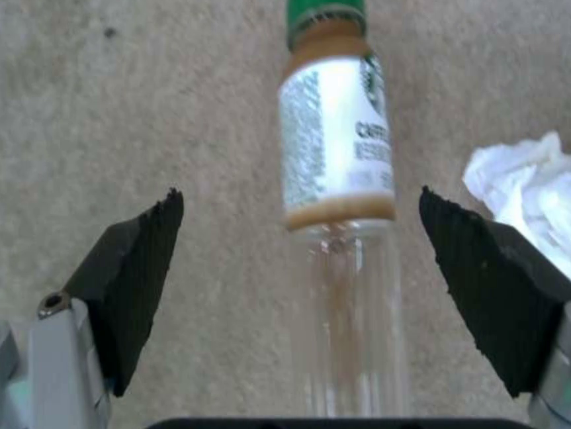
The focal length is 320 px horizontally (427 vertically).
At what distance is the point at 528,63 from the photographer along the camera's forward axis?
176 mm

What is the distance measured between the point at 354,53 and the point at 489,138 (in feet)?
0.303

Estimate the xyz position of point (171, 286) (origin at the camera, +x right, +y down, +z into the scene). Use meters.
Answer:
(-0.064, 0.030, 0.181)

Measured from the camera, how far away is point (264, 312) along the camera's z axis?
177 mm

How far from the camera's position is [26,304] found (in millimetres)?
186

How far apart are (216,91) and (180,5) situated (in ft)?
0.155

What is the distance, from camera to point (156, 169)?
18.6 centimetres

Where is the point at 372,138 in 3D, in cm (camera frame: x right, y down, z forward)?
(3.6, -2.4, 13.5)

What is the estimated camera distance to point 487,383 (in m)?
0.163

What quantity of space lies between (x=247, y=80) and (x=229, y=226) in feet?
0.212

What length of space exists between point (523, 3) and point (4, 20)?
12.18 inches

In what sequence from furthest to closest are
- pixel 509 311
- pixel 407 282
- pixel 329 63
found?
pixel 407 282, pixel 329 63, pixel 509 311

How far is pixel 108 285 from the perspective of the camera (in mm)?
79

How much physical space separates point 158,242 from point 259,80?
107 mm

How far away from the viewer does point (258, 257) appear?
7.06 inches

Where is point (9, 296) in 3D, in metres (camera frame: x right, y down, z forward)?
(-0.164, 0.036, 0.186)

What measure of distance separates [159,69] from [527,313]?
7.58 inches

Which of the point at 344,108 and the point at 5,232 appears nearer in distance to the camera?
the point at 344,108

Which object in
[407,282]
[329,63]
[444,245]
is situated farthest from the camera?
[407,282]

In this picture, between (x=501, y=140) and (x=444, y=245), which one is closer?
(x=444, y=245)

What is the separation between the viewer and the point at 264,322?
0.177 meters

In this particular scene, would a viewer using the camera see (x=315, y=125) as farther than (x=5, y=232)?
No

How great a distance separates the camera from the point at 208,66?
0.188 meters
